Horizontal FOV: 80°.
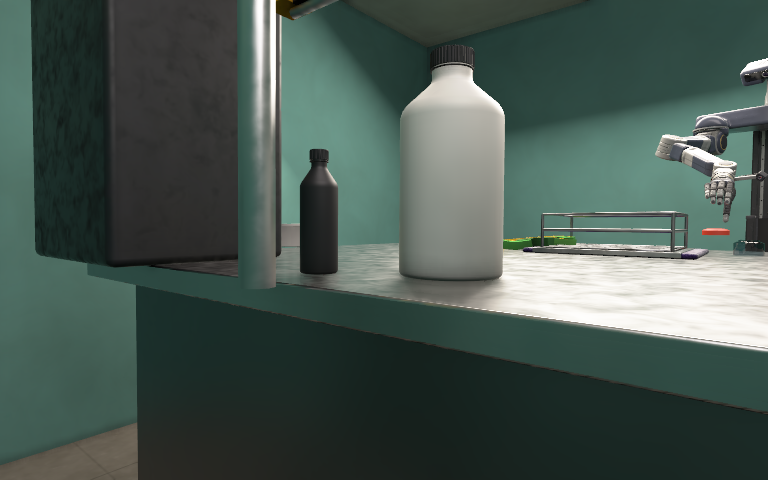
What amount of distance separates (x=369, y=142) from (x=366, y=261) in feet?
8.528

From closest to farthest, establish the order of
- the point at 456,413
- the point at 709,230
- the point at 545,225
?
the point at 456,413 → the point at 709,230 → the point at 545,225

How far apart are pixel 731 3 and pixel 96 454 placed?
4.142 m

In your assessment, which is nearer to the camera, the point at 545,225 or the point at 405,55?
the point at 545,225

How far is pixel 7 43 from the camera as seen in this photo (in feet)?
6.025

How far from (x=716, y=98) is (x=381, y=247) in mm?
2466

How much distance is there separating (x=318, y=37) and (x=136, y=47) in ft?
8.001

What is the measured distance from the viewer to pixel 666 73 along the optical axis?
296.2 cm

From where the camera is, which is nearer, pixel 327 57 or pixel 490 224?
pixel 490 224

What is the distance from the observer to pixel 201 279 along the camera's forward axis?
827 millimetres

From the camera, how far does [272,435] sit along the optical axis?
0.867 meters

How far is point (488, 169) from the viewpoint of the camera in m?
0.706

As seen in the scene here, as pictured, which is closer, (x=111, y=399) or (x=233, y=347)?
(x=233, y=347)

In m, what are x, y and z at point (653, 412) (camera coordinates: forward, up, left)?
(0.463, -0.176, -0.274)

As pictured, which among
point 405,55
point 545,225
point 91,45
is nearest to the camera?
point 91,45

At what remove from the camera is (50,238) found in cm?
109.3

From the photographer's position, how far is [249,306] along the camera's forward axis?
2.410 feet

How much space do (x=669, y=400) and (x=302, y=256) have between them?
0.563 metres

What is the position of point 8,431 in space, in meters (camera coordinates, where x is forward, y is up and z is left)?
(1.871, -0.787, 1.543)

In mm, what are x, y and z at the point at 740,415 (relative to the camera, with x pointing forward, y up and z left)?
(419, -161, -328)

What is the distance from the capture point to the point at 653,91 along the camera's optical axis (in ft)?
9.877

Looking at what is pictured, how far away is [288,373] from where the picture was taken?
833mm

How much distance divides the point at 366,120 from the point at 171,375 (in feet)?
8.985
